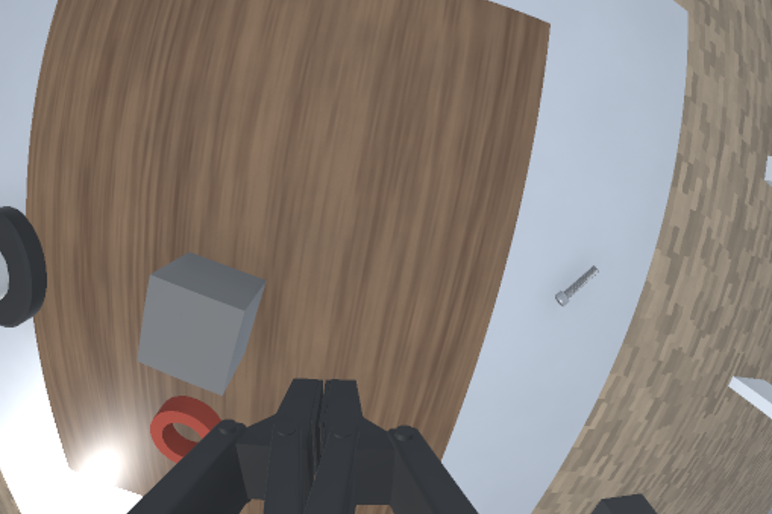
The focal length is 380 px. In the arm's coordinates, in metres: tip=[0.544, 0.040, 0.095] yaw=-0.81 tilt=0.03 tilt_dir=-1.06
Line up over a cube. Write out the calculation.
Cube: pixel (199, 320)
Where the gripper would land: (335, 299)
Offset right in the image: about -0.063 m
Offset up in the image: about 0.006 m (measured in the arm's xy plane; from this camera angle, the point appears below the landing spot)
Image right, in the arm's axes = (cos(yaw), sin(yaw)) = (cos(-0.81), sin(-0.81)) = (0.689, -0.724)
Image up, in the arm's axes = (-sin(yaw), cos(yaw)) = (0.724, 0.689)
Move = offset right * image right + offset up * image up = -0.063 * (0.689, -0.724) + 0.006 * (0.724, 0.689) = (-0.039, 0.050) m
Target = tip + move = (0.544, 0.040) + (-0.039, 0.050) = (0.505, 0.090) m
Length of the move = sqrt((-0.039)^2 + 0.050^2) = 0.063 m
Already lined up (within 0.02 m)? 0.063 >= 0.02, so no
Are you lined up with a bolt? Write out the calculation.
Bolt: pixel (575, 287)
Where the gripper would land: (335, 299)
Offset right in the image: about 0.151 m
Offset up in the image: about 0.011 m
Image right, in the arm's axes = (cos(yaw), sin(yaw)) = (cos(-0.81), sin(-0.81)) = (0.689, -0.724)
Image up, in the arm's axes = (-sin(yaw), cos(yaw)) = (0.724, 0.689)
Move = offset right * image right + offset up * image up = 0.151 * (0.689, -0.724) + 0.011 * (0.724, 0.689) = (0.112, -0.102) m
Target = tip + move = (0.544, 0.040) + (0.112, -0.102) = (0.656, -0.062) m
Length of the move = sqrt(0.112^2 + (-0.102)^2) = 0.151 m
Lined up (within 0.02 m)? 0.151 >= 0.02, so no
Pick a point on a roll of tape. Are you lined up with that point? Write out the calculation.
Roll of tape: pixel (185, 414)
Where the gripper would land: (335, 299)
Offset right in the image: about -0.099 m
Offset up in the image: about -0.073 m
Image right, in the arm's axes = (cos(yaw), sin(yaw)) = (cos(-0.81), sin(-0.81)) = (0.689, -0.724)
Image up, in the arm's axes = (-sin(yaw), cos(yaw)) = (0.724, 0.689)
Move = offset right * image right + offset up * image up = -0.099 * (0.689, -0.724) + (-0.073) * (0.724, 0.689) = (-0.121, 0.021) m
Target = tip + move = (0.544, 0.040) + (-0.121, 0.021) = (0.423, 0.061) m
Length of the move = sqrt((-0.121)^2 + 0.021^2) = 0.123 m
Lined up (within 0.02 m)? 0.123 >= 0.02, so no
